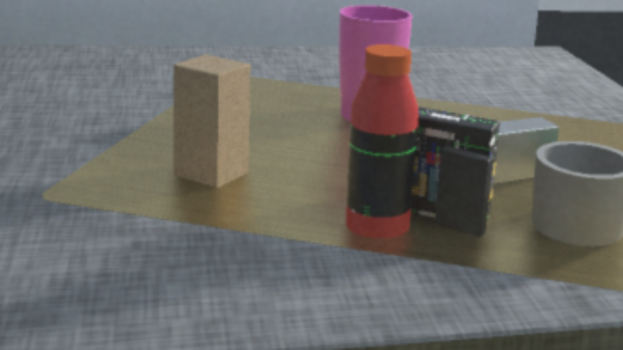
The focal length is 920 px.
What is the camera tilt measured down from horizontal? Approximately 23 degrees.
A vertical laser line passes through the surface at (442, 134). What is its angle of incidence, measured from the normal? Approximately 90 degrees.
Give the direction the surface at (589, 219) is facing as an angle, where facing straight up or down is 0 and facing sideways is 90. Approximately 87 degrees.
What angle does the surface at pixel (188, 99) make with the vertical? Approximately 0 degrees.
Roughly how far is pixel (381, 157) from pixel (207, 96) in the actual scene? Approximately 6 inches.
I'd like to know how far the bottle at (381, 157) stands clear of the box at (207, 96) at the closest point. Approximately 4 inches.
